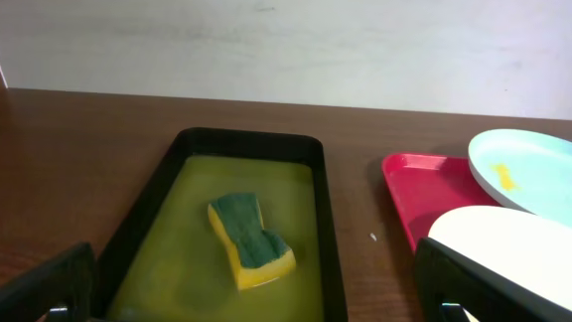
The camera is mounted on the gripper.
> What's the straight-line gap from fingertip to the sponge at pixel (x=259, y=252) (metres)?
The gap between the jaw tips and the sponge at pixel (x=259, y=252) is about 0.189 m.
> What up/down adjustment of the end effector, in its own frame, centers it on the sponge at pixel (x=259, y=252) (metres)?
The up/down move of the end effector in its own frame that lines it up with the sponge at pixel (x=259, y=252) is 0.132 m down.
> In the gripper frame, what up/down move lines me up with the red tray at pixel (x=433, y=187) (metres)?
The gripper's vertical error to the red tray at pixel (x=433, y=187), expressed in its own frame, is 0.157 m down.
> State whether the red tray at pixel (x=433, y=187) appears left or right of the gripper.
Relative to the gripper, the red tray at pixel (x=433, y=187) is on the right.
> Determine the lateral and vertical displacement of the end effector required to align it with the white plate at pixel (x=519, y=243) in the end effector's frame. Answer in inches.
The sideways and vertical offset from the gripper's axis to the white plate at pixel (x=519, y=243) is 10.5 in right and 6.4 in down.
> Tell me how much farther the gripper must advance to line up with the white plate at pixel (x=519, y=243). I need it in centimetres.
The forward offset of the white plate at pixel (x=519, y=243) from the gripper's fingertips along the gripper's pointing direction is 17.7 cm.
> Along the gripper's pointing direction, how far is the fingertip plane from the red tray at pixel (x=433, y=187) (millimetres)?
To be level with the red tray at pixel (x=433, y=187), the gripper must still advance 272 mm.
